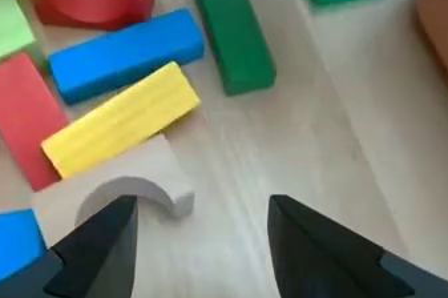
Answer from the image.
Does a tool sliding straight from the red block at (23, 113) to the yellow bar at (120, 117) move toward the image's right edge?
yes
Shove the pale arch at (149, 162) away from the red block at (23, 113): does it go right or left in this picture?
right
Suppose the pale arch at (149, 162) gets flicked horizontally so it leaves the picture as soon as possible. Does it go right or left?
left
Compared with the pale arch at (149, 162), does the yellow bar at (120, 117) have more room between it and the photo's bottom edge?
yes
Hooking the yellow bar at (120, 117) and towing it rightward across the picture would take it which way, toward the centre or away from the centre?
toward the centre
